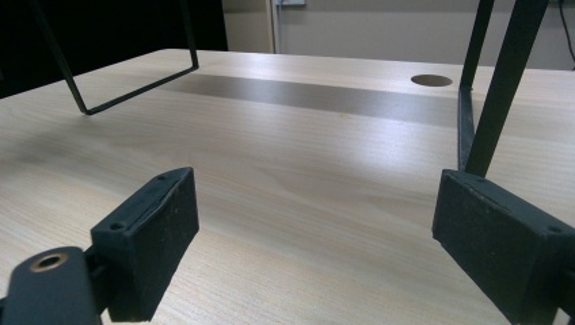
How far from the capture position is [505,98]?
0.396 ft

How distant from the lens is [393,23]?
4.012 feet

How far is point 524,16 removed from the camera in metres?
0.107

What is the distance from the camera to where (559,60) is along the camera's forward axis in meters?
1.045

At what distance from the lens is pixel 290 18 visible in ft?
4.797

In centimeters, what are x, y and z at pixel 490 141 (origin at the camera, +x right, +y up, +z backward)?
(9.1, 0.9, -13.1)

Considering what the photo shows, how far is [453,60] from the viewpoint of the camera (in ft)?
3.905

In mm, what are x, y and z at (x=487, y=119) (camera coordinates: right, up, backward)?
(87, 19, -128)

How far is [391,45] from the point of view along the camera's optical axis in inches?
49.98

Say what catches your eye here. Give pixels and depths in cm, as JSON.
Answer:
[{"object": "leg", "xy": [498, 87], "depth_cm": 12.0}]

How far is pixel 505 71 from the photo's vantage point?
4.58 inches
